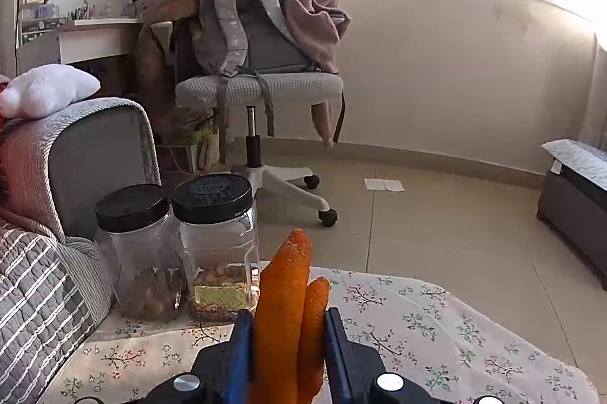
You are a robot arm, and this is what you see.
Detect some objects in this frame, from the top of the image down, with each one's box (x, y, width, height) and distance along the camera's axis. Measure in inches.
1. clear jar with black lid: [172, 174, 87, 148], 13.1 in
2. clear jar with black lid: [95, 184, 90, 137], 13.5 in

